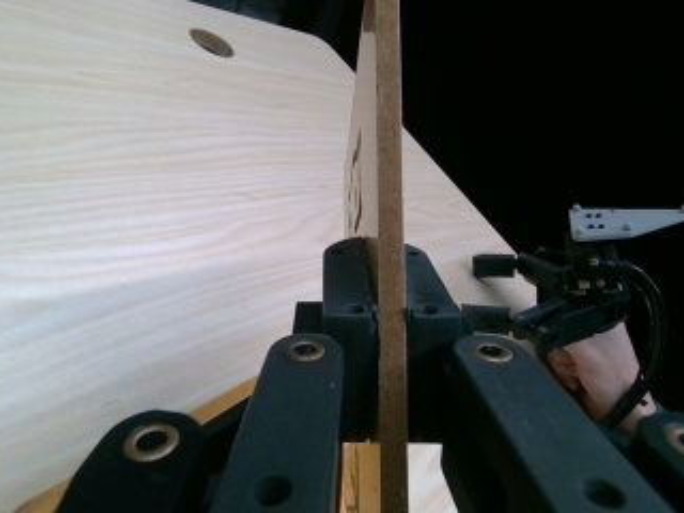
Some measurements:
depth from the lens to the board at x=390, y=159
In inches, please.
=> 3.3 in
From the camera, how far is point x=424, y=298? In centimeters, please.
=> 8.7 cm
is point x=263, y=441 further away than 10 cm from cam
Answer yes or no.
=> No
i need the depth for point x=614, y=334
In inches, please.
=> 15.6 in
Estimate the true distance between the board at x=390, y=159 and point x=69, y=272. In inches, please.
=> 8.5 in
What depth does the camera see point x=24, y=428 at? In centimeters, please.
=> 18.4 cm
